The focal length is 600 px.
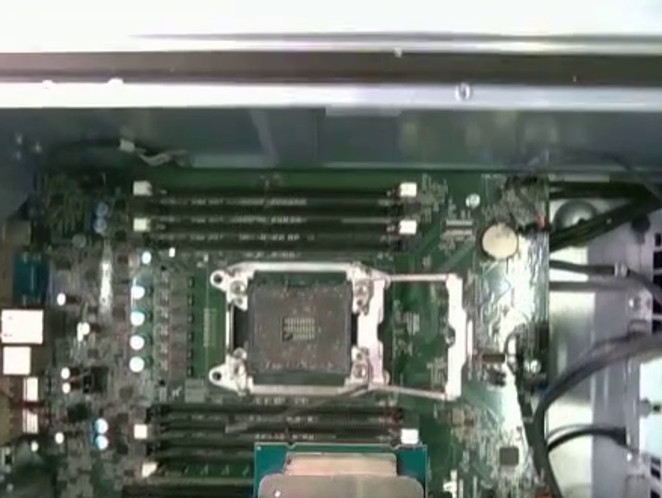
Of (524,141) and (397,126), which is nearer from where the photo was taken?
(397,126)

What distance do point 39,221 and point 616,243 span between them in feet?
1.12

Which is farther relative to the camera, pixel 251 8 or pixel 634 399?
pixel 251 8

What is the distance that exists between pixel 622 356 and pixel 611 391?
0.09 metres

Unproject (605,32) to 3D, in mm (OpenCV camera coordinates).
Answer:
(168, -132, 381)

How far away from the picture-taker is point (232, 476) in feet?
1.09

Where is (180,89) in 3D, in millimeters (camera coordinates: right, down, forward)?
(-50, -52, 199)

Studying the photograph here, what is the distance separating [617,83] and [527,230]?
152 mm

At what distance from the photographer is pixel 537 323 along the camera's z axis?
1.137ft

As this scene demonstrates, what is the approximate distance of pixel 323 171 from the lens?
34.7 centimetres

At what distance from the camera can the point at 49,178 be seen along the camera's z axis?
1.123ft

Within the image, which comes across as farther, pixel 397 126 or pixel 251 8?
pixel 251 8

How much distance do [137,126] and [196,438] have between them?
182 millimetres

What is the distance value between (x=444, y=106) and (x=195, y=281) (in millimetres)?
193

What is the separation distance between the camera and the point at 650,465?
1.118ft

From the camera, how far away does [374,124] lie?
23.6 cm

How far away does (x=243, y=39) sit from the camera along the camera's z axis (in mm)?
376

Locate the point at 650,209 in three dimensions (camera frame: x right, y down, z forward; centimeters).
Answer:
(18.5, -2.3, 35.5)

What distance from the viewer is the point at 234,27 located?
1.235 feet

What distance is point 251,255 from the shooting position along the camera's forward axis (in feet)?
1.13

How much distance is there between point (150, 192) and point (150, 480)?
16.5cm

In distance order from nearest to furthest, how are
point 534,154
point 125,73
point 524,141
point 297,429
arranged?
point 125,73 < point 524,141 < point 534,154 < point 297,429

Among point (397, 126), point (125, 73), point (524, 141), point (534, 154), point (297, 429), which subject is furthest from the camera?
point (297, 429)
